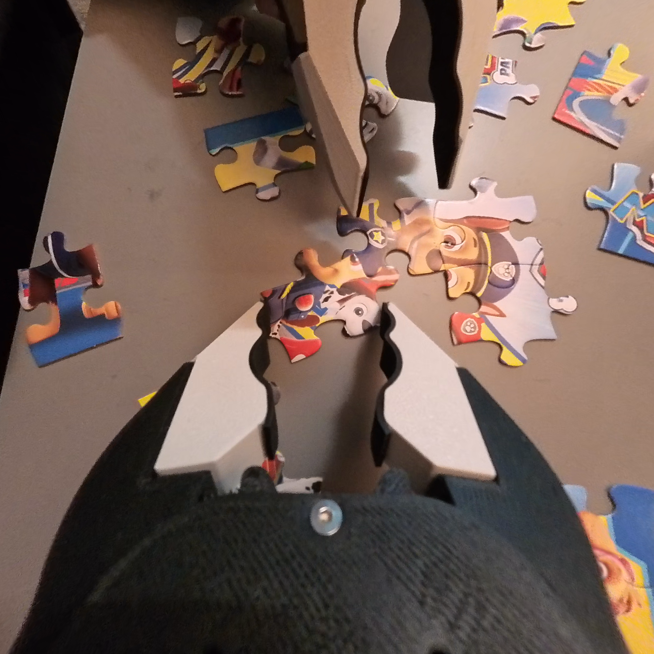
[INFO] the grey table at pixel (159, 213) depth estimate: 16.2 cm
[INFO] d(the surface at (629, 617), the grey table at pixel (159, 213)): 32.4 cm
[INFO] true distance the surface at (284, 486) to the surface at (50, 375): 13.9 cm
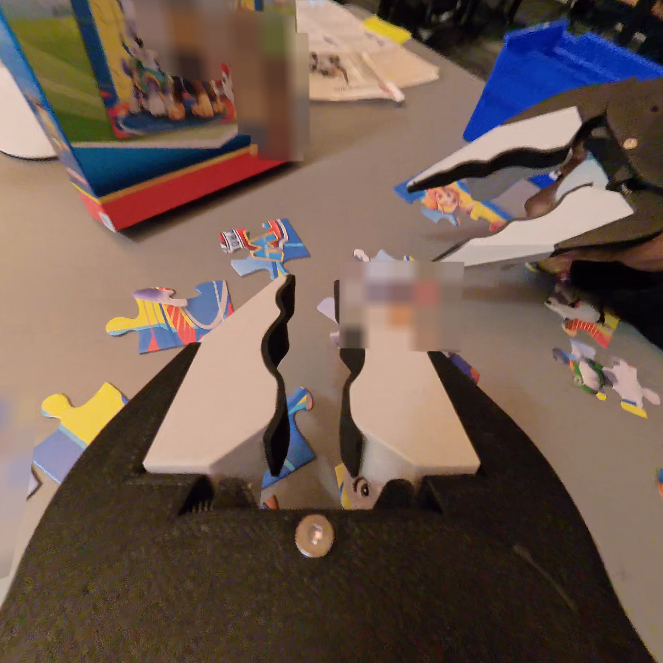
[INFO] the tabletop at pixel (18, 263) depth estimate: 19.1 cm
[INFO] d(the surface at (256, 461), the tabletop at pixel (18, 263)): 22.7 cm
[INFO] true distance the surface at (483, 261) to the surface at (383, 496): 17.3 cm
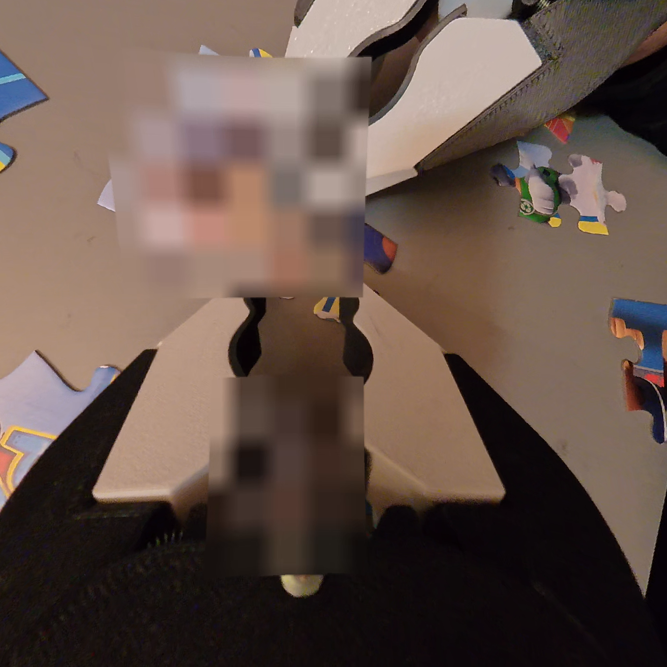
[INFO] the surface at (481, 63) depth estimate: 10.3 cm
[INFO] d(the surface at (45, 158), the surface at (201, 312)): 9.7 cm
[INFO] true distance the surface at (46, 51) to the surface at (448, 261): 19.2 cm
